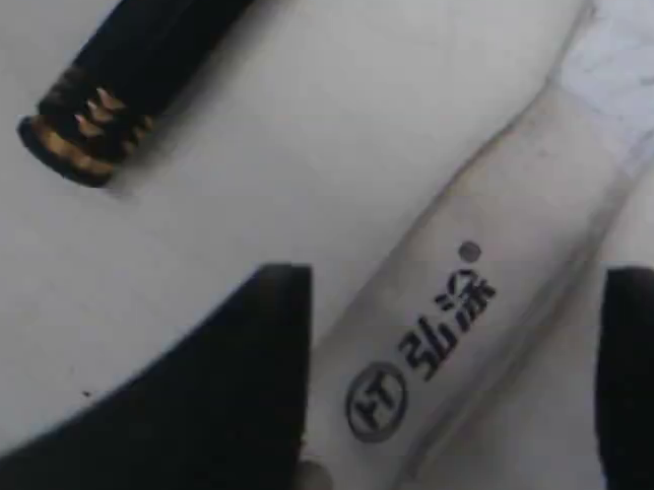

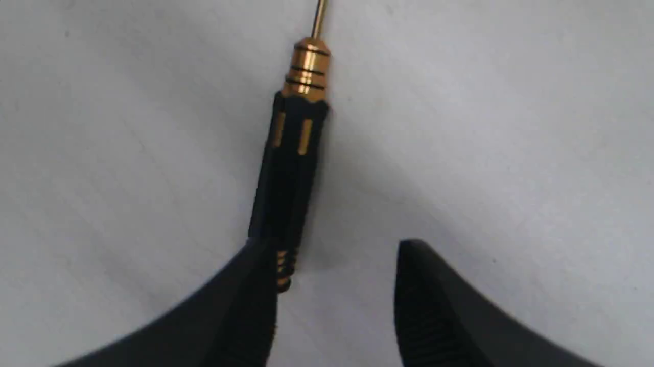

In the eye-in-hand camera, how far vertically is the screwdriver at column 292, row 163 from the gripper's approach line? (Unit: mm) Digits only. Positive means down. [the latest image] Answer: -18
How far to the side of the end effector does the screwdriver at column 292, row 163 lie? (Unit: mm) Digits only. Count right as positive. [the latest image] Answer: -14
